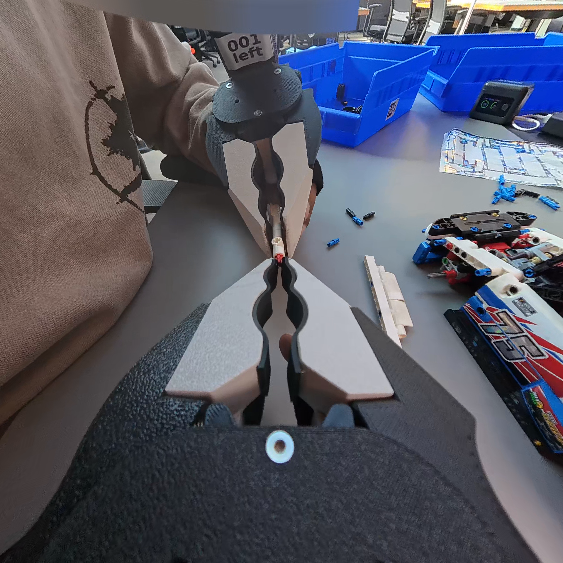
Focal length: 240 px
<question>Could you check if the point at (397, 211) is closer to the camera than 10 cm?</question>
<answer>no</answer>
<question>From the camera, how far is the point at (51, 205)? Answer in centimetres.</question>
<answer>It's about 17.0 cm away.</answer>
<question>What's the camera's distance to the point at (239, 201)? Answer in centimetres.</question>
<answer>The depth is 17.0 cm.</answer>
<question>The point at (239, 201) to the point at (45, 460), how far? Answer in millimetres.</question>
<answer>Approximately 200 mm.</answer>
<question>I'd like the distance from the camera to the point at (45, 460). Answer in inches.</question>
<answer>Approximately 5.5 in.</answer>
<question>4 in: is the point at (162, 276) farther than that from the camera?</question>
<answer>yes</answer>
